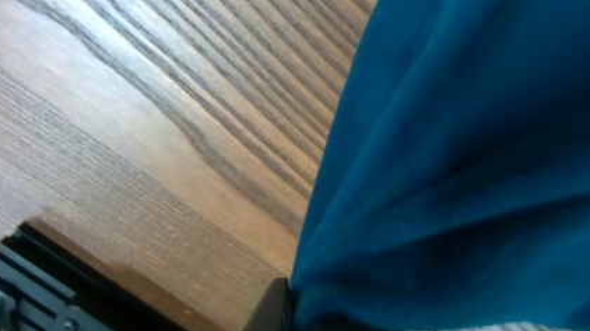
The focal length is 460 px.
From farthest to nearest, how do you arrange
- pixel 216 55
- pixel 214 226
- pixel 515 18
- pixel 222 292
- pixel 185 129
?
pixel 222 292, pixel 214 226, pixel 185 129, pixel 216 55, pixel 515 18

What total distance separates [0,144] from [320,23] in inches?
7.31

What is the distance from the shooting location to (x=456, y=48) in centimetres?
14.5

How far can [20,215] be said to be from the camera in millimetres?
266

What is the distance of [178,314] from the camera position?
0.279 m

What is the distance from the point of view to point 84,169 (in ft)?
0.785

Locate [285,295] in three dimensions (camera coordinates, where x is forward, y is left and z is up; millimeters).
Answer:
(85, 2, -24)

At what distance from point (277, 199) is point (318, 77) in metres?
0.066

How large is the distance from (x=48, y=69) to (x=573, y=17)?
8.70 inches

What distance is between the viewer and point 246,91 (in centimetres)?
19.9

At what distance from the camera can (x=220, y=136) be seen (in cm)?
21.2

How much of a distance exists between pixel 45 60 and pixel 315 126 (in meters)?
0.131

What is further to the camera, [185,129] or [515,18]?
[185,129]

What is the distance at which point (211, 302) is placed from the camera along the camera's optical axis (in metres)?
0.268

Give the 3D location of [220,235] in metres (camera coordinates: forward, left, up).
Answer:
(0.241, 0.039, -0.036)

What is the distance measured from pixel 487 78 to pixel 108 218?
20.5 centimetres

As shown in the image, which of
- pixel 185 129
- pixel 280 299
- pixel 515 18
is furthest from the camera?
pixel 185 129

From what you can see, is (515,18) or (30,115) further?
(30,115)

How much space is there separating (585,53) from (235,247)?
180mm

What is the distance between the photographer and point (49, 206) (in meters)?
0.258

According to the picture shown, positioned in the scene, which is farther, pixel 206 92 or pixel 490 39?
pixel 206 92

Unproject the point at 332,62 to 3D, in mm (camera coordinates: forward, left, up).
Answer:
(184, -15, 43)

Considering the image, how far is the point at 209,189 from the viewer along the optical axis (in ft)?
0.749
